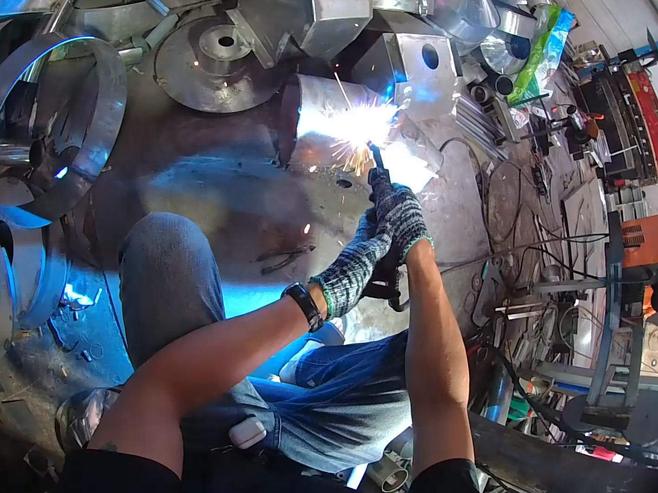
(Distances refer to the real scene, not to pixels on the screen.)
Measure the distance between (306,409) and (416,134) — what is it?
0.615m

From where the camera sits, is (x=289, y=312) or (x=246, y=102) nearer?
(x=289, y=312)

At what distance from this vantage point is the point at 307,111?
0.499 metres

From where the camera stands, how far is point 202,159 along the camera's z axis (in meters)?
0.706

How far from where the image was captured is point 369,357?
1.676ft

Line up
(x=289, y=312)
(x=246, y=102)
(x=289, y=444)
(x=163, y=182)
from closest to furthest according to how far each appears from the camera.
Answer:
1. (x=289, y=312)
2. (x=289, y=444)
3. (x=163, y=182)
4. (x=246, y=102)

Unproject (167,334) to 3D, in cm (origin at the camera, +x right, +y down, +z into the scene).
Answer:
(-19.1, 10.8, 28.8)

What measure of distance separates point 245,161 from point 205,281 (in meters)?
0.530

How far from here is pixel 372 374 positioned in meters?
0.465

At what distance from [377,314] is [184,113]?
0.885m

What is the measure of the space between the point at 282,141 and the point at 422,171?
14.49 inches

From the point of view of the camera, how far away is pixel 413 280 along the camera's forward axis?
406 mm

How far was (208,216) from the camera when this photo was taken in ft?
2.322

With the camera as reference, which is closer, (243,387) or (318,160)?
(243,387)

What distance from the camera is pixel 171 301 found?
279mm

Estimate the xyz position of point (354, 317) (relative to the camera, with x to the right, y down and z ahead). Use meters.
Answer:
(0.083, 0.230, 0.892)

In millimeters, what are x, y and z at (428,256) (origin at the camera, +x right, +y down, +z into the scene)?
(146, 15, 395)

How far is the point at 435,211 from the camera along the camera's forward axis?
106.6 centimetres

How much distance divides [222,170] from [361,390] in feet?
2.125

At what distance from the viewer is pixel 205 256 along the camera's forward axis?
12.45 inches

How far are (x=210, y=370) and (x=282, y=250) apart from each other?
0.542 m

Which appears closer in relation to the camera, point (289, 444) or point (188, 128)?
point (289, 444)

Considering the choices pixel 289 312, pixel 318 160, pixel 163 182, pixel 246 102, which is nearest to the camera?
pixel 289 312
